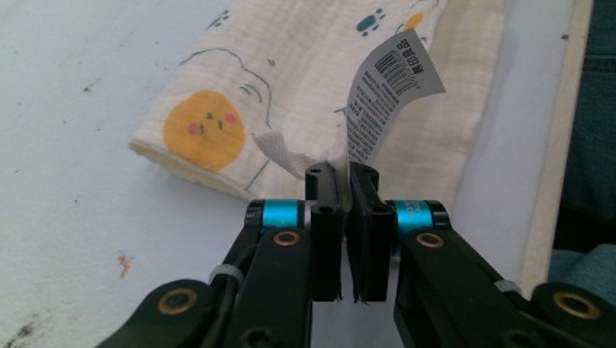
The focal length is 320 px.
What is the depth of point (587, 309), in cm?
5.4
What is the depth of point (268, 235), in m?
0.072
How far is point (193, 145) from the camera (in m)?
0.139
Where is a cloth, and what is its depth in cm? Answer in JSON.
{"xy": [307, 61], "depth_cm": 17.3}
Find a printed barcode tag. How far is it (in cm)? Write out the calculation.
Location: (397, 76)
Endpoints: (348, 130), (426, 53)
Apparent size = √((426 - 348)² + (130 - 53)²) = 110 px
Real size ≈ 3.6 cm
Depth = focal length × real size / apparent size = 320 × 3.6 / 110 = 10.5 cm
